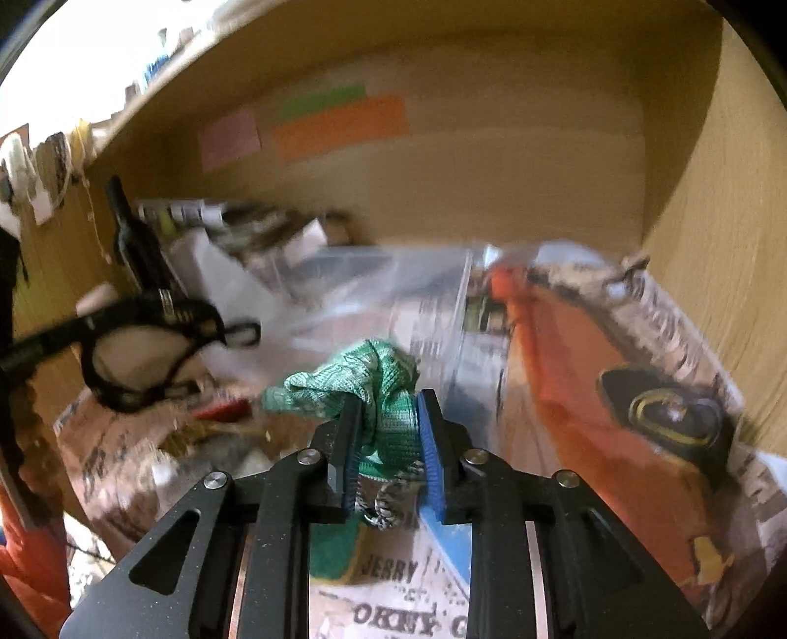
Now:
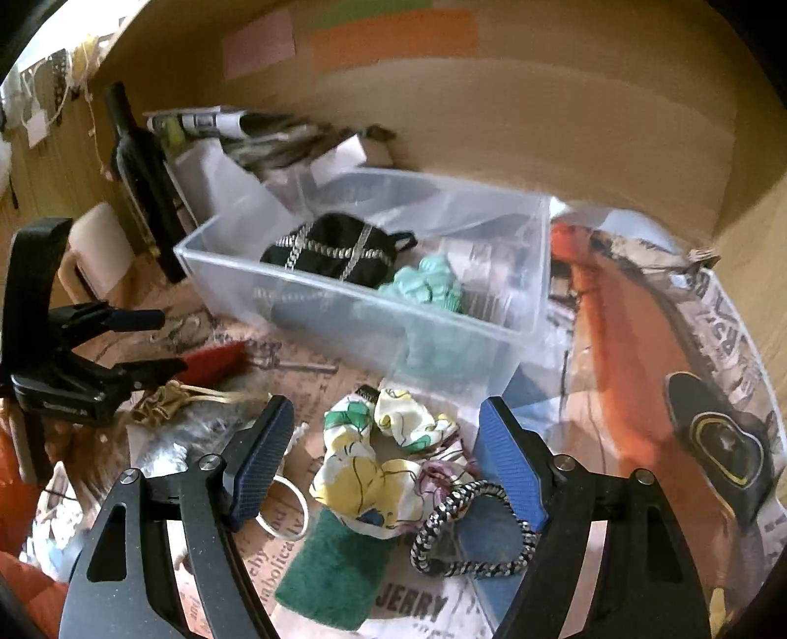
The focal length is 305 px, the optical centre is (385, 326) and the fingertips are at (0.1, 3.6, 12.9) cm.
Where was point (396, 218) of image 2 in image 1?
[356, 286]
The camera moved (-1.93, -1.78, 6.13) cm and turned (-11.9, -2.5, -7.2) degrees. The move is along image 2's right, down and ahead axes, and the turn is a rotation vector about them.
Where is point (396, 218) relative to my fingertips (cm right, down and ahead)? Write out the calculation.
Match in image 1: (356, 286)
Lens distortion: too large to triangulate
Depth ≈ 30.0 cm
Right of the camera ≈ 1.1 cm
Down from the camera ≈ -11.1 cm
From the fingertips = (right, down, depth) - fingertips = (1.1, -11.1, 30.0) - (0.1, 3.6, 12.9) = (1.0, -14.7, 17.1) cm
Between the fingers? no
